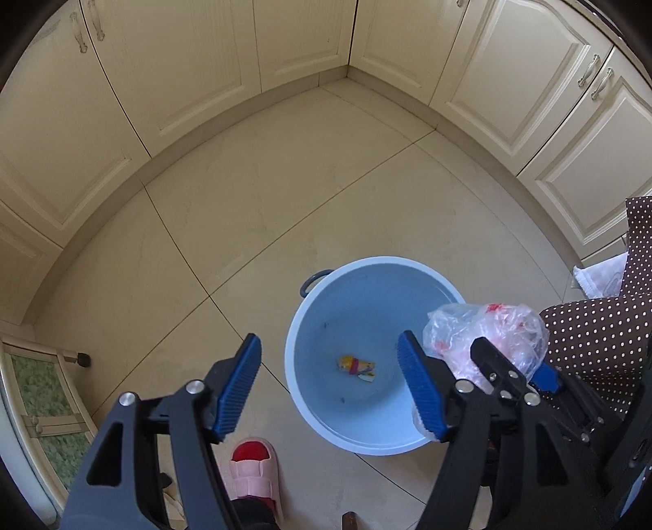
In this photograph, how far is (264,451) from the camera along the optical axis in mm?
404

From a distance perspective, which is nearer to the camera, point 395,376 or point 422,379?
point 422,379

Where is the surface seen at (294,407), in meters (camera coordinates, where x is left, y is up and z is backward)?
(0.070, -0.283, -0.465)

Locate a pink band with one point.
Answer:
[355, 364]

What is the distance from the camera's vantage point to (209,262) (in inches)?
21.98

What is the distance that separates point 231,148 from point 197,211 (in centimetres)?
24.6

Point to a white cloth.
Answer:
[599,277]

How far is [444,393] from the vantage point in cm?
7.4

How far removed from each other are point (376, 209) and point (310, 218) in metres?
0.175

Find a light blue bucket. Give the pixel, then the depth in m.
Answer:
(294, 326), 0.270 m

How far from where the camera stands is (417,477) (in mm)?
411

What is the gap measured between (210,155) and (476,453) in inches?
33.92

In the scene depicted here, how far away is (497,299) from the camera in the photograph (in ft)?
1.894

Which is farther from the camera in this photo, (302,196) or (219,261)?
(302,196)

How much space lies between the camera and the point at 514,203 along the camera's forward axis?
70.4 centimetres

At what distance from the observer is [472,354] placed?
13.6 centimetres

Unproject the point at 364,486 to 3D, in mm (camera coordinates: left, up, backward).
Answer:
(-82, -481, -404)

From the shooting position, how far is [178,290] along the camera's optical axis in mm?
529

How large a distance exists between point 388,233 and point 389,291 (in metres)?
0.272

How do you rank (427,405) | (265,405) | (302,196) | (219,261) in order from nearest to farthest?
(427,405), (265,405), (219,261), (302,196)
